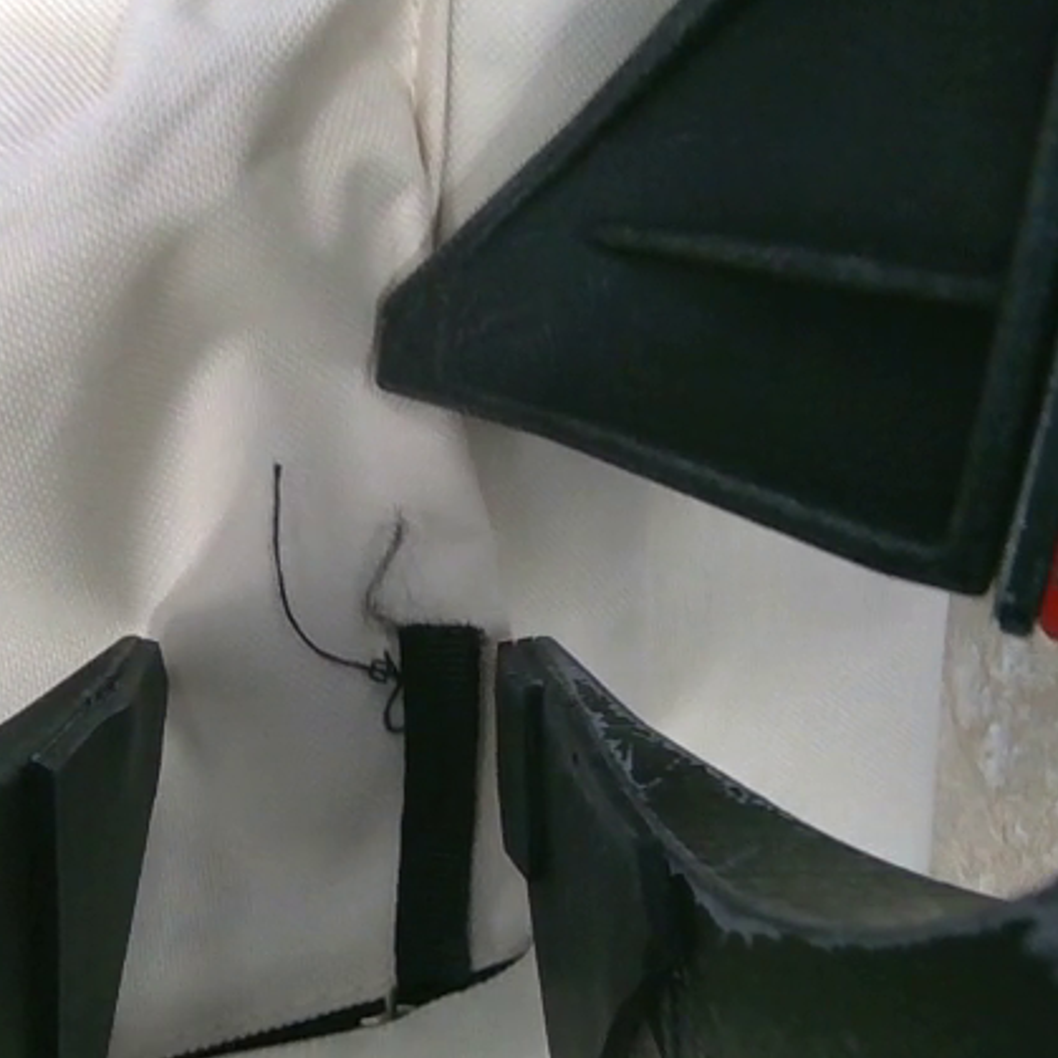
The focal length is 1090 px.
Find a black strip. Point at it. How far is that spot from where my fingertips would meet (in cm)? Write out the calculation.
Where the fingertips would meet: at (345, 664), depth: about 14.8 cm
Black strip: at (443, 647), depth: about 15.8 cm
Ahead = object depth - fingertip depth = 15.8 - 14.8 = 1.0 cm
Right of the fingertips: about 1.4 cm
Down from the fingertips: about -0.1 cm
Distance = sqrt(ahead^2 + right^2 + down^2) = sqrt(1.0^2 + 1.4^2 + (-0.1)^2) = 1.7 cm
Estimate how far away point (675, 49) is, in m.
0.10
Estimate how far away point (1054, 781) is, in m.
0.20
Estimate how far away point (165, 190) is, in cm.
13.7
